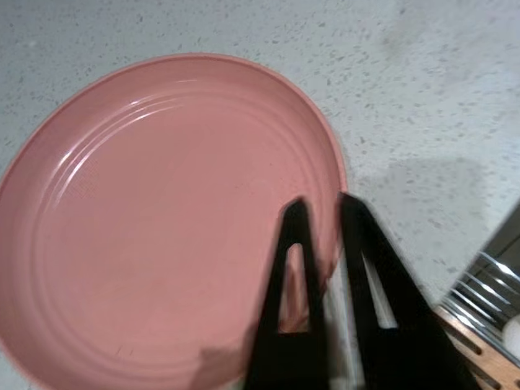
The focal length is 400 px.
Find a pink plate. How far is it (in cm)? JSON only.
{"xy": [155, 175], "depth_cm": 23.4}
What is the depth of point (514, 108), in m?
0.212
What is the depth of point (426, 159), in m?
0.213
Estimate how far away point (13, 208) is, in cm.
22.6
